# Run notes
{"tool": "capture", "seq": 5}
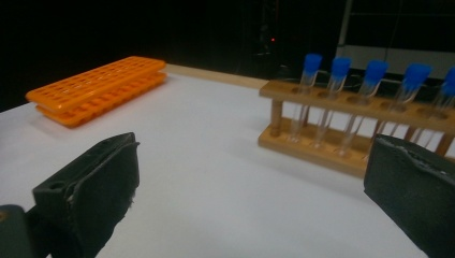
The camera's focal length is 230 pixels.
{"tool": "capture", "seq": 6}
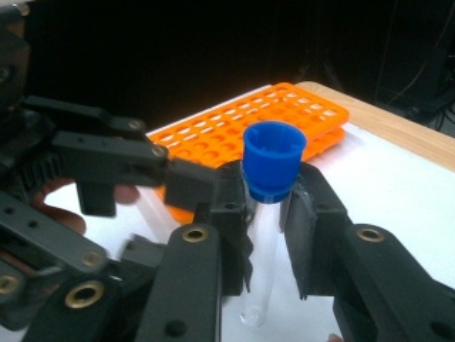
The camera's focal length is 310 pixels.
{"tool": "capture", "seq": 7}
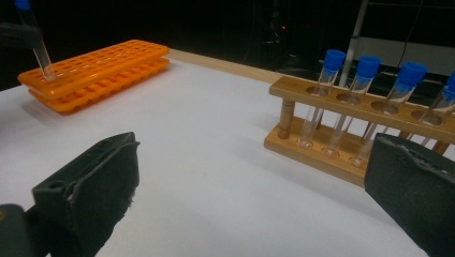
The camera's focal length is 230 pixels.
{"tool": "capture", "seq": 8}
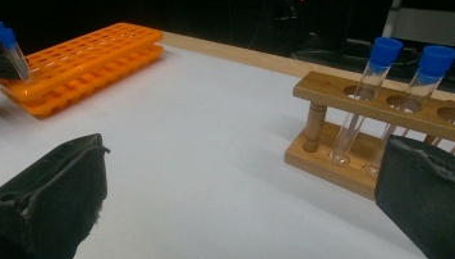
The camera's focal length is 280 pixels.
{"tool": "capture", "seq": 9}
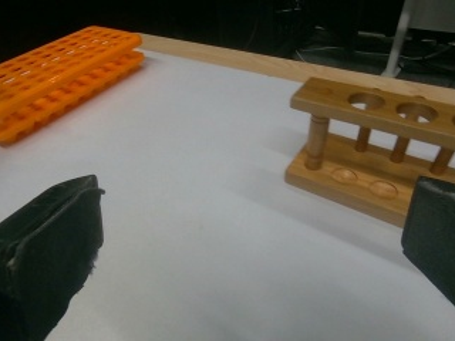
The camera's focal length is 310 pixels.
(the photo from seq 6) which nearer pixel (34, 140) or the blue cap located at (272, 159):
blue cap located at (272, 159)
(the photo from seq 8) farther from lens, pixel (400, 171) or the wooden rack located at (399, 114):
wooden rack located at (399, 114)
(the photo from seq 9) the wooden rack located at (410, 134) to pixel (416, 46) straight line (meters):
2.008
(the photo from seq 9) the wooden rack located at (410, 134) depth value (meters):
0.183
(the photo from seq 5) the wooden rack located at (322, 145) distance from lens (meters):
0.292
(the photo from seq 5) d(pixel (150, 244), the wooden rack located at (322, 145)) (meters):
0.224
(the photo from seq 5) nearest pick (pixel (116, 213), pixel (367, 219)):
pixel (116, 213)
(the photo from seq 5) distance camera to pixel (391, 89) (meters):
1.755
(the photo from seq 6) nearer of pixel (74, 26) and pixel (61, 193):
pixel (61, 193)
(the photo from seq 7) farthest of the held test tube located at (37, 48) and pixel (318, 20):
pixel (318, 20)
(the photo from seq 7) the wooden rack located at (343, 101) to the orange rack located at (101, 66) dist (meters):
0.395
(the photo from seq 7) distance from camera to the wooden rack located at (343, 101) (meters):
0.228
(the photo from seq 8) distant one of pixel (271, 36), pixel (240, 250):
pixel (271, 36)
